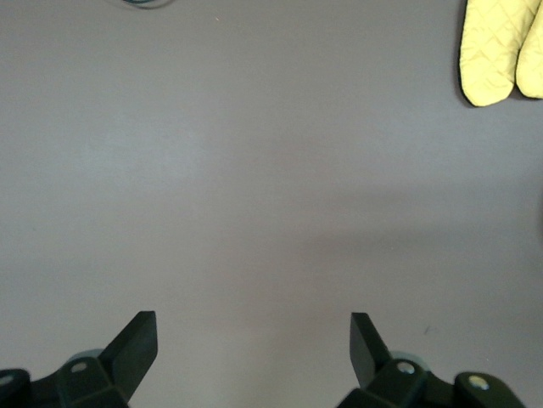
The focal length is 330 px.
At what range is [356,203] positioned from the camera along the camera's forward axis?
1.950 feet

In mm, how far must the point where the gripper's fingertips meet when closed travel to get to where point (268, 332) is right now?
484

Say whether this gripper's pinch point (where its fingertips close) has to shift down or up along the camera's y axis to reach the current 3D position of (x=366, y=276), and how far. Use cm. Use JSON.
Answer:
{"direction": "down", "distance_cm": 6.6}

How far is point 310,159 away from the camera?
582 millimetres

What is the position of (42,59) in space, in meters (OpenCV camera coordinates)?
(-0.390, -0.248, 0.549)

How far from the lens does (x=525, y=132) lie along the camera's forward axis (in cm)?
59.1

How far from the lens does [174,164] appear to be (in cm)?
57.6

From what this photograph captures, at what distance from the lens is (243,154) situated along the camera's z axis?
0.577 m

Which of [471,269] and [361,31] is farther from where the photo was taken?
[471,269]

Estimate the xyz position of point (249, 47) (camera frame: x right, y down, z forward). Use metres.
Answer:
(-0.041, -0.273, 0.558)

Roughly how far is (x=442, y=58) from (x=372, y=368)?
0.615m

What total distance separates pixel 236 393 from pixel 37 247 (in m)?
0.454

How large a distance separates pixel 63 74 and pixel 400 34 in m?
0.581

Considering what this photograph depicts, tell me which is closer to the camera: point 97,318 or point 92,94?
point 92,94

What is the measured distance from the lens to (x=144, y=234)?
1.929ft

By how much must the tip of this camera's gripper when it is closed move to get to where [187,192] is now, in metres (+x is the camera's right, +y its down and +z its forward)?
(-0.142, -0.089, 0.417)

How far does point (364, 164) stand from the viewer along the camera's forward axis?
0.587m

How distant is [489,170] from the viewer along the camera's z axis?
0.597m

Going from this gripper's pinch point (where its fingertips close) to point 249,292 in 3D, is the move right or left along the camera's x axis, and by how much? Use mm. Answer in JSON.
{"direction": "left", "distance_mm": 34}

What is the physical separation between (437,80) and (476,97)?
7.2cm

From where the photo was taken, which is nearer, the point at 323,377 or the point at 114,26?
the point at 114,26

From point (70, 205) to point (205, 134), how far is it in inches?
10.65

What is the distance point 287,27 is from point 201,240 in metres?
0.397

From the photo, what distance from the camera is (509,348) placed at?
0.639 meters

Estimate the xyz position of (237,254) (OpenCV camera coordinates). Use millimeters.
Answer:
(-67, 85, 597)
